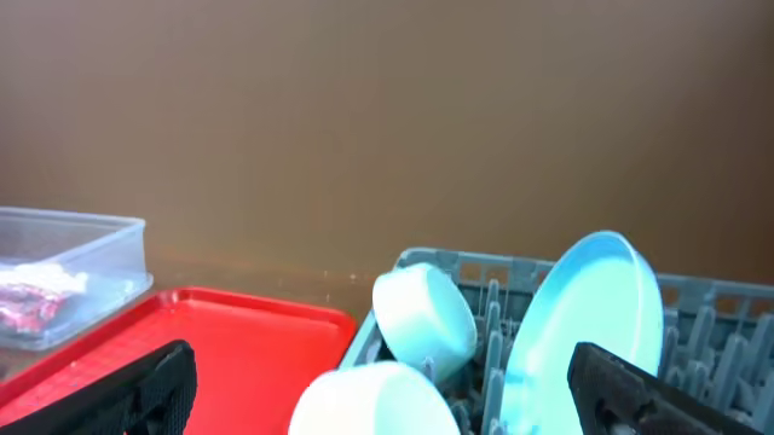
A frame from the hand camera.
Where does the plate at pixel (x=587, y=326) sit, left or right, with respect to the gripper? right
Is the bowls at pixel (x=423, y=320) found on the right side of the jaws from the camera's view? Yes
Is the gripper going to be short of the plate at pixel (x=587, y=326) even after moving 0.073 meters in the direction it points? Yes
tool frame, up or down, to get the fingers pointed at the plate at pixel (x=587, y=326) down
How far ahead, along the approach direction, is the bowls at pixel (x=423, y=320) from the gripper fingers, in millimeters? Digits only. 198
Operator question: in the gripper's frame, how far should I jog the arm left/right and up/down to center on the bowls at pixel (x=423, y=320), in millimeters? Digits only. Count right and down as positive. (34, 150)
